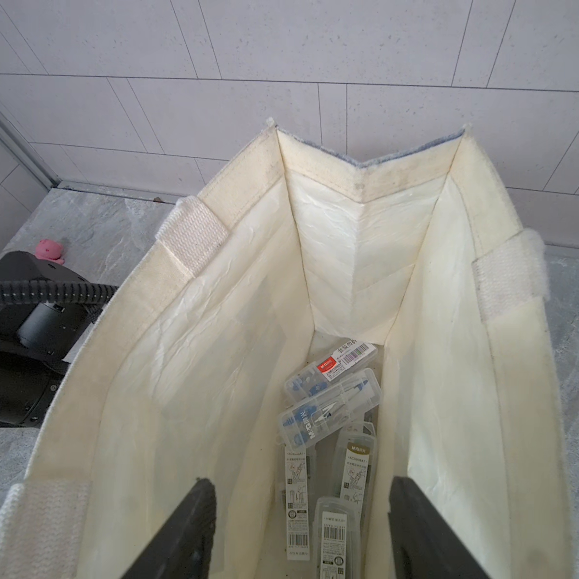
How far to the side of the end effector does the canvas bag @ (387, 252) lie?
Estimate: 6.9 cm to the right.
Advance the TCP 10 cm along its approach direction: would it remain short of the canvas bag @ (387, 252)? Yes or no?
yes
